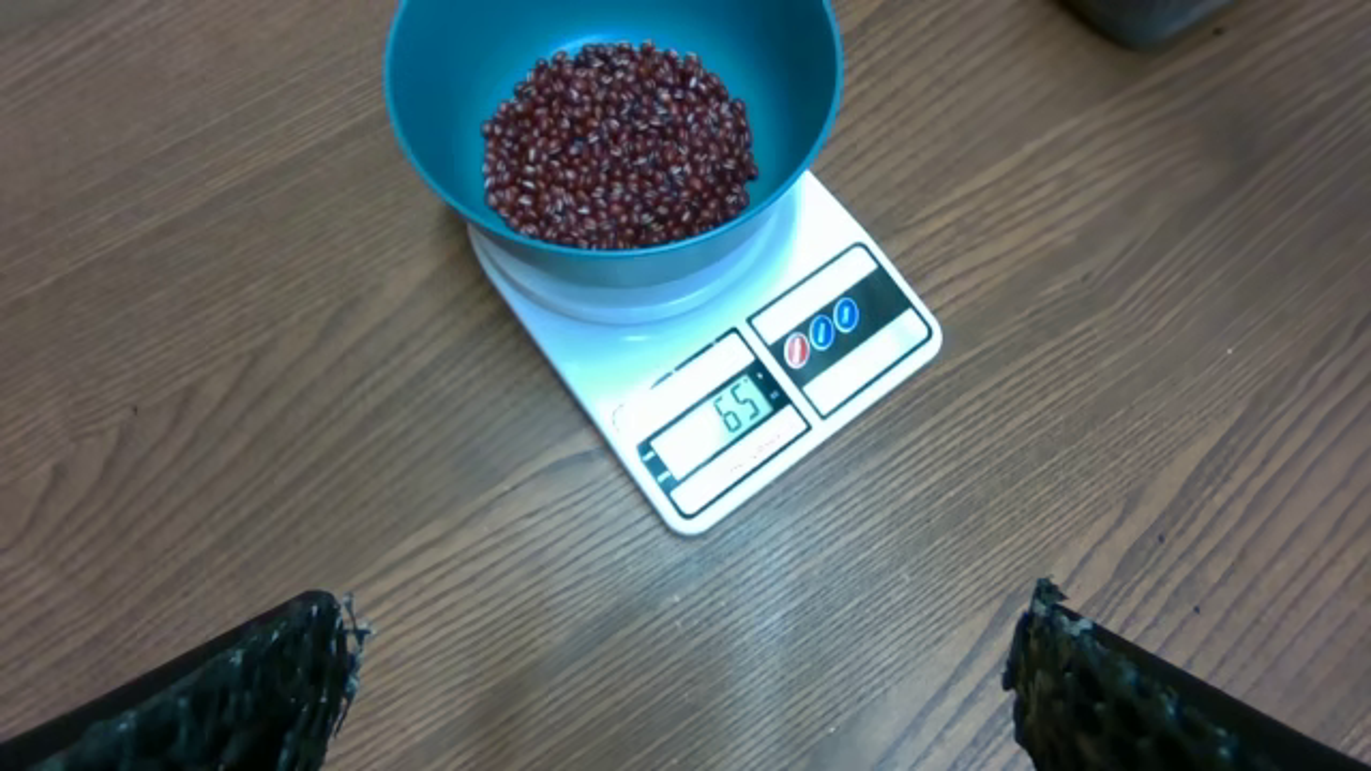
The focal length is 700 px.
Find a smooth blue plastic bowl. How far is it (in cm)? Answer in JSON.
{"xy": [468, 43], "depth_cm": 28.9}
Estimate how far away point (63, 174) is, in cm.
35.2
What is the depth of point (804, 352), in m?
0.308
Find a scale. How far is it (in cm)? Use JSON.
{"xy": [720, 365], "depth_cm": 30.3}
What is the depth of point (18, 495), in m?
0.300
